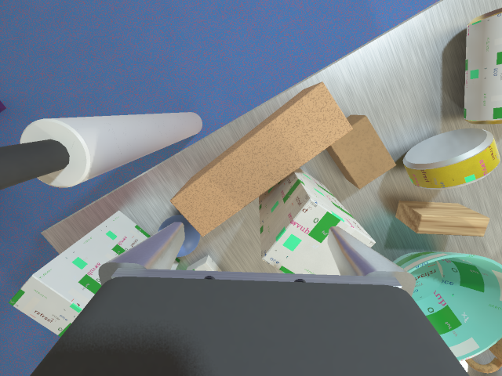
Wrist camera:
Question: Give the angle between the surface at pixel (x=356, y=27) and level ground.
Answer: 0 deg

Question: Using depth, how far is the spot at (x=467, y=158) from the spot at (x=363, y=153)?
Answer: 0.096 meters

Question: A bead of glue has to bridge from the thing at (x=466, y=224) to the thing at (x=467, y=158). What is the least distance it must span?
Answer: 0.033 meters

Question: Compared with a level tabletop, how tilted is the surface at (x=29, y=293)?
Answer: 0 deg

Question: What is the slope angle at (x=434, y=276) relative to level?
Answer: 0 deg

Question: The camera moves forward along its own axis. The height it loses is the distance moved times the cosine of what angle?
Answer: 17 deg

